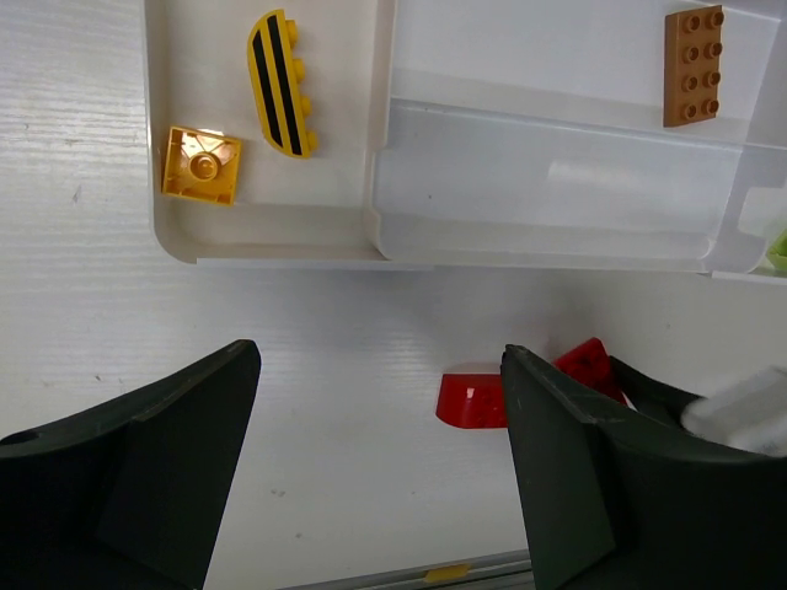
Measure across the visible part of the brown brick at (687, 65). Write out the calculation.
Physical size ≈ 3.4 cm
Endpoints: (665, 65), (719, 66)
Size in the image = sqrt((719 - 665)^2 + (66 - 65)^2) = 54 px
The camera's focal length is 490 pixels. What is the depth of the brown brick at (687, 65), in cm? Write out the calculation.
Depth = focal length * physical size / size in the image = 490 * 3.4 / 54 = 30.9 cm
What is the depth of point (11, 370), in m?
0.251
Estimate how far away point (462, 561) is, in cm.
38.3
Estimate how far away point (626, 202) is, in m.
0.318
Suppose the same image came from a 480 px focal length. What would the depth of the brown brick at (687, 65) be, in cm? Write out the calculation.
Depth = focal length * physical size / size in the image = 480 * 3.4 / 54 = 30.2 cm
